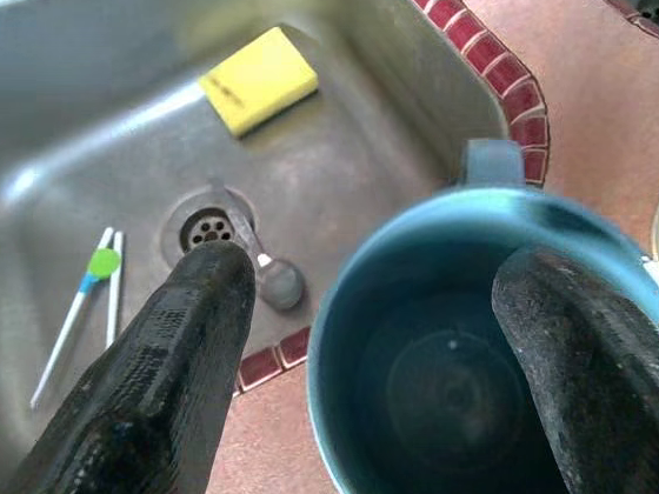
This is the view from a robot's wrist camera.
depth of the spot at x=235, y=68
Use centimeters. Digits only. 43.0
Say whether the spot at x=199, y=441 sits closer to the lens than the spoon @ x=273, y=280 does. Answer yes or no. Yes.
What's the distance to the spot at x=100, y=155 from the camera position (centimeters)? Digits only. 45.1
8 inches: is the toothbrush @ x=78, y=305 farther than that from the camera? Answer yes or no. Yes.
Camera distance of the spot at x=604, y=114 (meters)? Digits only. 0.224
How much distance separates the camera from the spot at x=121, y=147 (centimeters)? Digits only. 45.3
